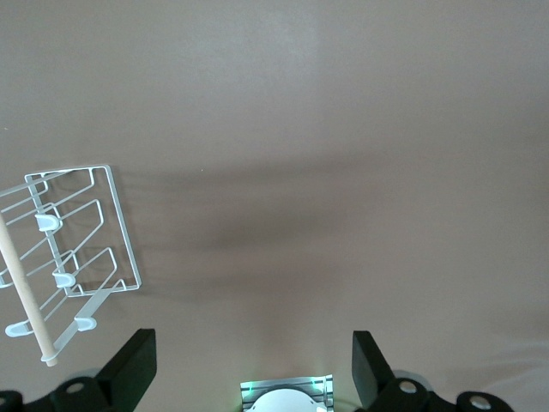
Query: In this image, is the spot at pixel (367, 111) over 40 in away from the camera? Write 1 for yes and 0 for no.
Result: 0
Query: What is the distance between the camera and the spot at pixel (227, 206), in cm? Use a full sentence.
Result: Looking through the camera, the spot at pixel (227, 206) is about 57.2 cm away.
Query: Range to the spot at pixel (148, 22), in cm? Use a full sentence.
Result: The spot at pixel (148, 22) has a depth from the camera of 47.7 cm.
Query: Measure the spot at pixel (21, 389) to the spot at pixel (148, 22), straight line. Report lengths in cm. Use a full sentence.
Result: Taking depth into account, the spot at pixel (21, 389) and the spot at pixel (148, 22) are 75.4 cm apart.
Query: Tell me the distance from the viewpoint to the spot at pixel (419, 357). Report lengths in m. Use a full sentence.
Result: The spot at pixel (419, 357) sits 0.699 m from the camera.
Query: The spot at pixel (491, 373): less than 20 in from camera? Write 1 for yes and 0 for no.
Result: 0
